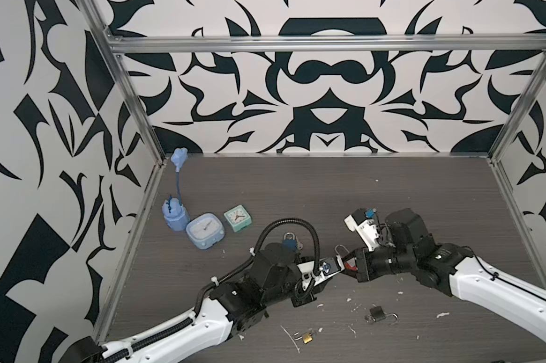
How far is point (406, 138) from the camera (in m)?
1.250
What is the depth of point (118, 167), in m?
1.034
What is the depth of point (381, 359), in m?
0.824
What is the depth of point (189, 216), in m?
1.063
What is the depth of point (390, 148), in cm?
129.1
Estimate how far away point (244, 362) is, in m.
0.825
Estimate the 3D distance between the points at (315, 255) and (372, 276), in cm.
14.1
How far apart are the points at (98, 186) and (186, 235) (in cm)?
26.2
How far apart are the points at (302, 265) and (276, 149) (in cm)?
63.8
